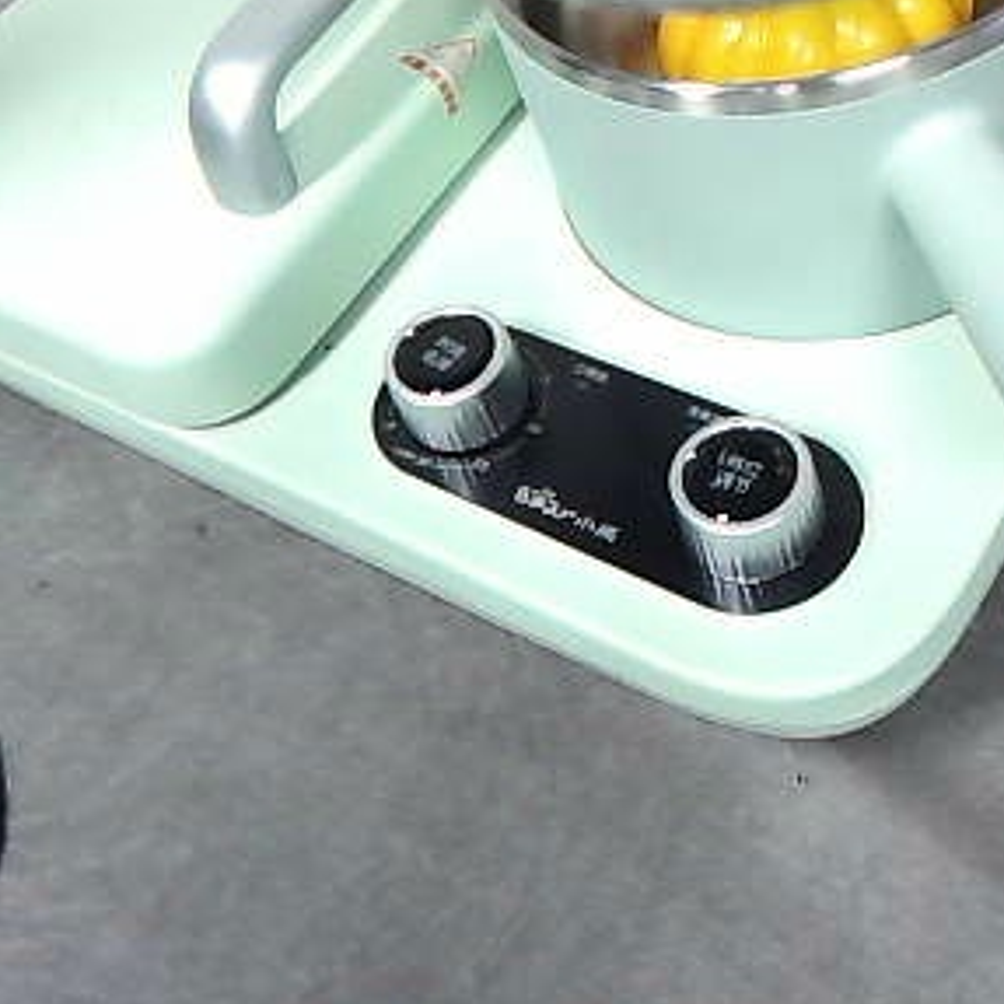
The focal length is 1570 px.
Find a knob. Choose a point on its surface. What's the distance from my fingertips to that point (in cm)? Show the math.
Where the fingertips would meet: at (596, 779), depth ≈ 12.3 cm
Knob: at (746, 491), depth ≈ 35.0 cm
Forward = object depth - fingertip depth = 35.0 - 12.3 = 22.7 cm
Right of the fingertips ≈ 3.5 cm
Down from the fingertips ≈ -0.9 cm
Total distance = √(forward² + right² + down²) = √(22.7² + 3.5² + (-0.9)²) = 23.0 cm
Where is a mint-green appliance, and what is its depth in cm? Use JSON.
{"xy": [613, 362], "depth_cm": 40.4}
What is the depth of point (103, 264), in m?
0.419
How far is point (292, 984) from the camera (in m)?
0.382
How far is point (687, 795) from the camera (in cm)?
38.8
